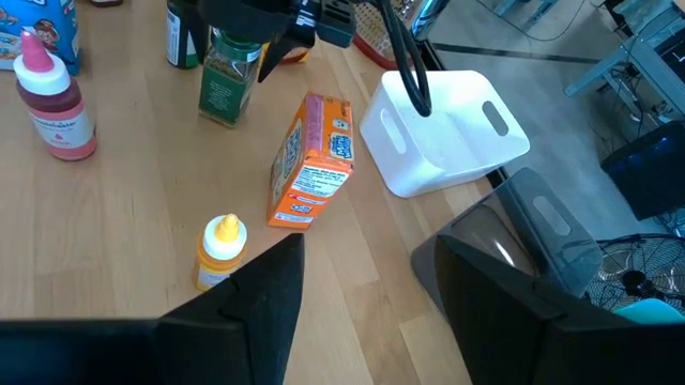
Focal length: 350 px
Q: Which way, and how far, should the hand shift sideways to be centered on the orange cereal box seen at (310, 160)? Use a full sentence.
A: The arm's lateral step to align the jaws with the orange cereal box is 1.3 inches to the left.
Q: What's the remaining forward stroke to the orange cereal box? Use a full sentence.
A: Along the tool axis, the orange cereal box sits beyond the tool tip by 5.9 inches.
